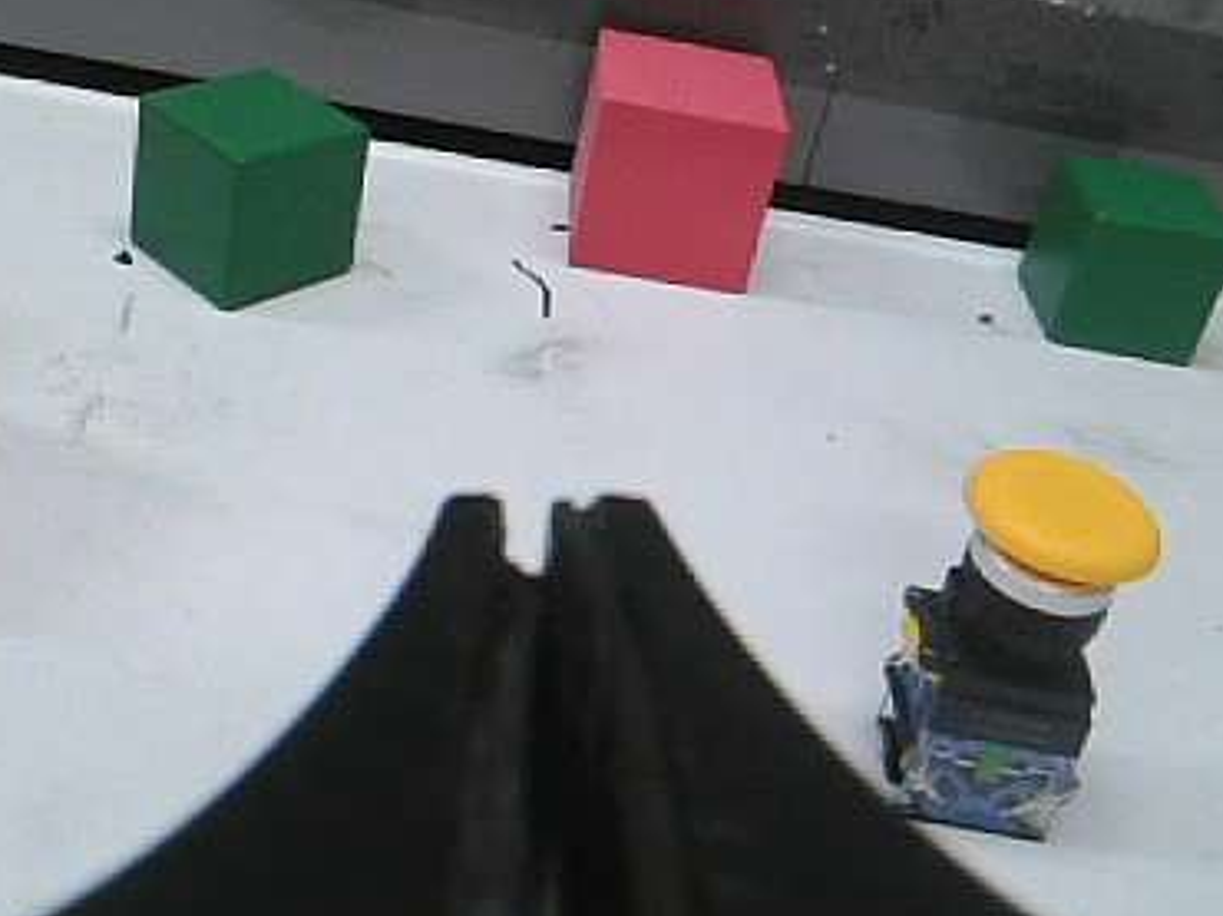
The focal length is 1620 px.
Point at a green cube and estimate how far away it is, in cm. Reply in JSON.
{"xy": [249, 166], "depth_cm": 44.1}
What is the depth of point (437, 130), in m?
0.583
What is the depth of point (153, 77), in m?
0.577
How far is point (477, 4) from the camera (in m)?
0.557
